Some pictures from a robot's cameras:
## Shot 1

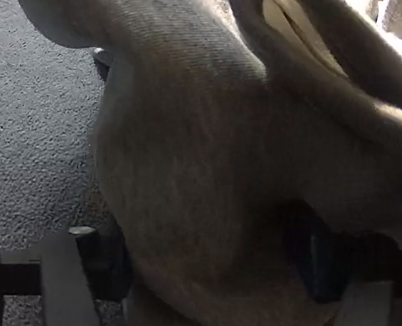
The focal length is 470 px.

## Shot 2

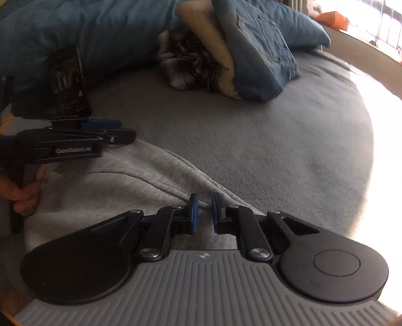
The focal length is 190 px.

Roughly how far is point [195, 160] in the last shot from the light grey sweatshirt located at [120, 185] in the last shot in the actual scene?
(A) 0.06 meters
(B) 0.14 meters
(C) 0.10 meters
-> C
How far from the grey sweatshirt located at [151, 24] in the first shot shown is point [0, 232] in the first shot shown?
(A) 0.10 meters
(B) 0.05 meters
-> A
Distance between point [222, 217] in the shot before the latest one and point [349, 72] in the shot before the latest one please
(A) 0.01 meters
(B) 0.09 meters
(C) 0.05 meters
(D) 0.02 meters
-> C
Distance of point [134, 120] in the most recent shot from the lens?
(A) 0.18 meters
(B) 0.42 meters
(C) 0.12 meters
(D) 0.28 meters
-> D
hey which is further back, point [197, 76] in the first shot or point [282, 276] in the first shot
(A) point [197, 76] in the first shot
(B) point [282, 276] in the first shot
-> B
